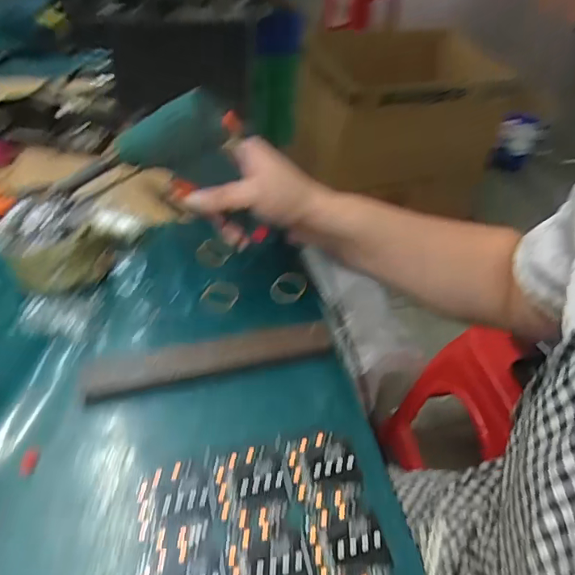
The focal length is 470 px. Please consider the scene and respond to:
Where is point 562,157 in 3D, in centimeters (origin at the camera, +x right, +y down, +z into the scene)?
(141.8, -67.3, 243.0)

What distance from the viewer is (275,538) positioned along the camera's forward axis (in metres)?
0.312

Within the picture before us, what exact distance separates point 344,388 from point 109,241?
28.1cm

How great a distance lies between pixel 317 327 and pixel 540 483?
0.217 metres

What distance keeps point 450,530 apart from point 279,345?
209mm

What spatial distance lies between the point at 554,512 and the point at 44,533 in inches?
11.90

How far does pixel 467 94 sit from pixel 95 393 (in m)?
1.378

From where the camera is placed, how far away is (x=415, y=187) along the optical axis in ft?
5.150

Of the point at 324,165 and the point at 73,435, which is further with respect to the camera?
the point at 324,165

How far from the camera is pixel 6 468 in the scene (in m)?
0.335

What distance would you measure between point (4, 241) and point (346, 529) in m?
0.364

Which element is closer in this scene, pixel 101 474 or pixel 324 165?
pixel 101 474

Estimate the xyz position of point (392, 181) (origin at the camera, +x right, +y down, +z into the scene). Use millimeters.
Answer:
(333, -338, 1501)

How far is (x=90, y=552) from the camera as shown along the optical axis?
11.92 inches

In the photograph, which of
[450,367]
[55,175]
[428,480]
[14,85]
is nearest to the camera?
[428,480]

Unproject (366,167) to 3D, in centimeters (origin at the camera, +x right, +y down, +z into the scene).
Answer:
(23.3, -35.5, 139.3)

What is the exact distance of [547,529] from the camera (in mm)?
225

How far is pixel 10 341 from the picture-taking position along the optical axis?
0.400m

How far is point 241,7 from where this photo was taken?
2.126ft

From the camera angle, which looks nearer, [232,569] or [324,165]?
[232,569]

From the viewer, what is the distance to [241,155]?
38.8 centimetres

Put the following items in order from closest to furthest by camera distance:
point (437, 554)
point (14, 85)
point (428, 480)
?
point (437, 554) → point (428, 480) → point (14, 85)

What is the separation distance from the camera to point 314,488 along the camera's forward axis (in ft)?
1.101
